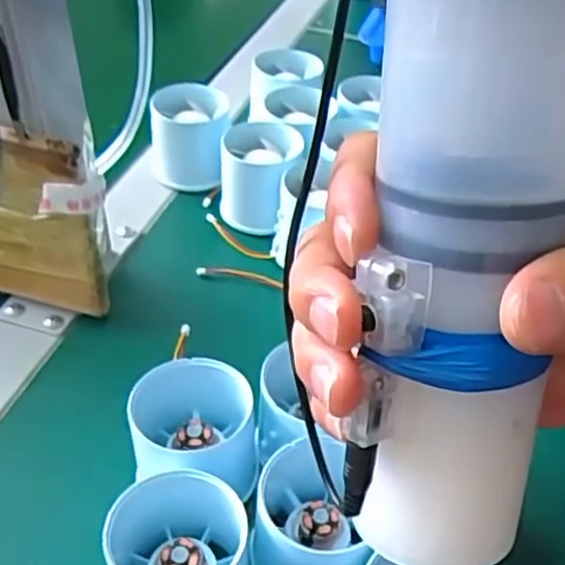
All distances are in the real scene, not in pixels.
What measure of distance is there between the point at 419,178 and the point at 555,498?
8.63 inches

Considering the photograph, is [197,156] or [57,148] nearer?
[57,148]

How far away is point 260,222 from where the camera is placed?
1.497 feet

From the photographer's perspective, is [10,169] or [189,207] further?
[189,207]

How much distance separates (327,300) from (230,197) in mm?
283

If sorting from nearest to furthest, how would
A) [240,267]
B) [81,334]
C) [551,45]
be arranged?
[551,45], [81,334], [240,267]

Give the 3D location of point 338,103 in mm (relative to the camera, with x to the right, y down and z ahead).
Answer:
(39, -120, 487)

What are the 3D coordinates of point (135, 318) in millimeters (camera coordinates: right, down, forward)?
(-83, 21, 405)

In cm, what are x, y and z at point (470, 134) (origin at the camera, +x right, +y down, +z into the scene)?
(4.3, -3.4, 16.4)

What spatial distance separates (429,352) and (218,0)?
180.4 cm

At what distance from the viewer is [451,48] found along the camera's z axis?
6.16 inches

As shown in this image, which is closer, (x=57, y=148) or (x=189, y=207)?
(x=57, y=148)

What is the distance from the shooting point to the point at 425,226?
6.77 inches

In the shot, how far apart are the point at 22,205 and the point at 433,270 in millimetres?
250

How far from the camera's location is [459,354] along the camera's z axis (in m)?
0.178

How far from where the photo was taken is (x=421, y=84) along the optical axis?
0.164 meters

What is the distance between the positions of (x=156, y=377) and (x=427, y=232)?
173 millimetres

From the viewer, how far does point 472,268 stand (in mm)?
171

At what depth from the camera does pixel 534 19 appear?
150 mm

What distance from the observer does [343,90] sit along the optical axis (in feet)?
1.665

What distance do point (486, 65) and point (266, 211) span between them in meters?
0.301

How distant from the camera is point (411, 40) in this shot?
0.164 meters

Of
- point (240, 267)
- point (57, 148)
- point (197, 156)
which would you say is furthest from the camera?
point (197, 156)
